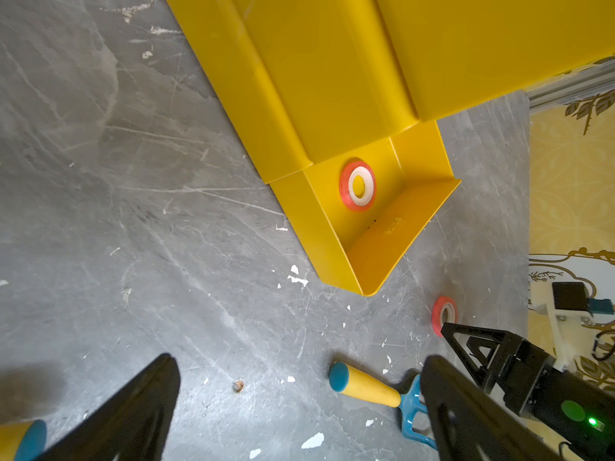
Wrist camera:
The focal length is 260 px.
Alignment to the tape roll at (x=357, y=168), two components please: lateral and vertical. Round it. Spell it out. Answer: right: seven centimetres, then up: one centimetre
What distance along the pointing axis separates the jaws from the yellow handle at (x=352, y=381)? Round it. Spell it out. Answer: ten centimetres
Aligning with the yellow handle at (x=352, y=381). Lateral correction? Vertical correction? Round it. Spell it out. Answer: right: five centimetres, then down: sixteen centimetres
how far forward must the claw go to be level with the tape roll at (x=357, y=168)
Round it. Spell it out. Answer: twenty-two centimetres
